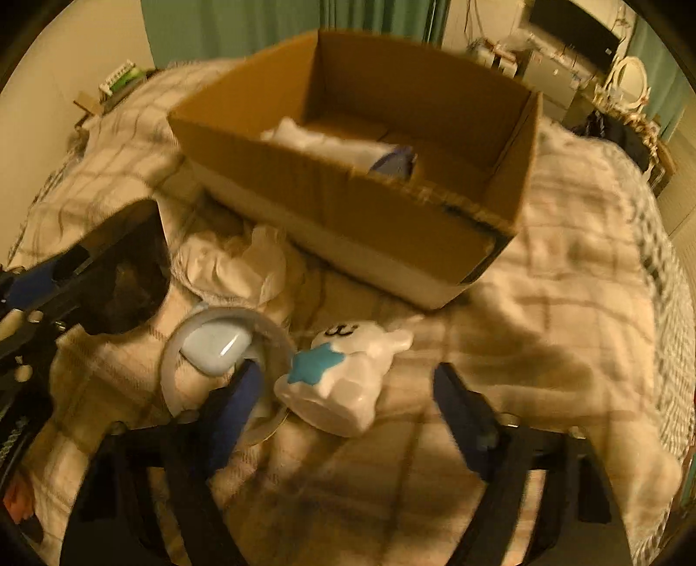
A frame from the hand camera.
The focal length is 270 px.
**Question:** How far off is pixel x=441, y=77 from whoever took this picture? Use a full sentence.
**Answer:** From where the picture was taken, pixel x=441, y=77 is about 17.2 cm away.

**Question:** Range to pixel x=341, y=295? Use a full sentence.
**Answer:** The image puts pixel x=341, y=295 at a depth of 18.3 cm.

**Question:** Can you see whether pixel x=228, y=304 or pixel x=466, y=475 is farther from the camera? Use a full sentence.
**Answer:** Depth comparison of pixel x=228, y=304 and pixel x=466, y=475: the farther is pixel x=228, y=304.

**Question:** i need the depth for pixel x=460, y=507
Use a full sentence.
**Answer:** The depth of pixel x=460, y=507 is 7.7 cm.

